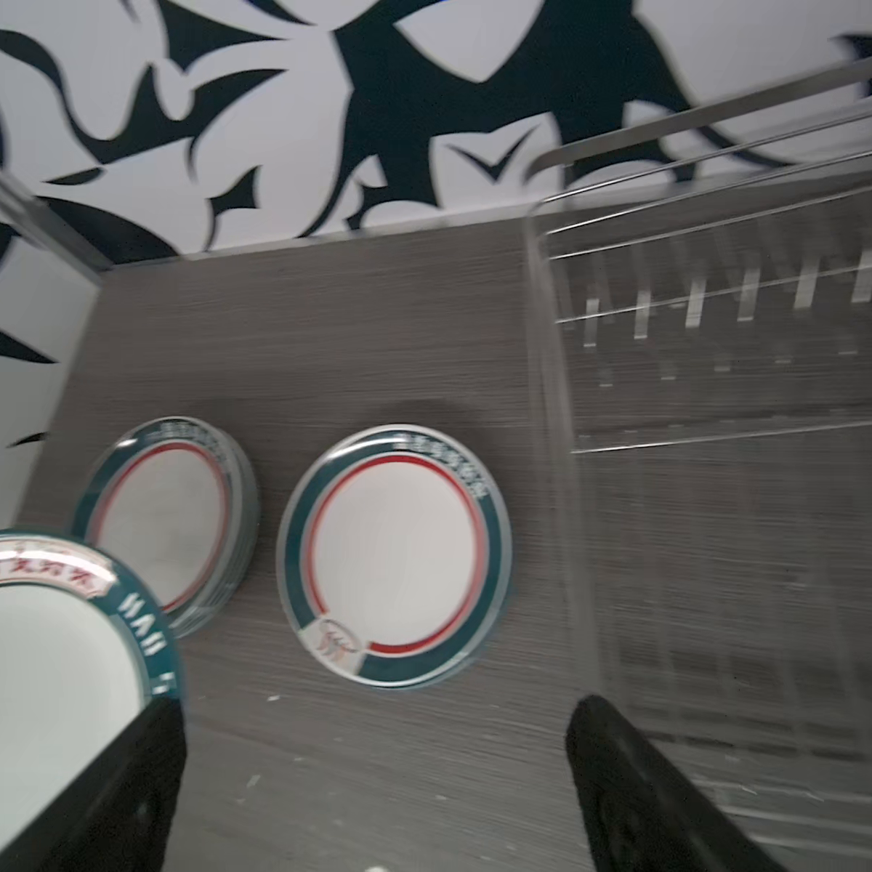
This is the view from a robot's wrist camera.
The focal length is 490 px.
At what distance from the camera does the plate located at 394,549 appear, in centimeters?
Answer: 37.8
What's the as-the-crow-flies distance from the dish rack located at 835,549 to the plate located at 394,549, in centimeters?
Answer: 29.0
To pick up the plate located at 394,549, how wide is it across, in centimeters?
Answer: 18.3
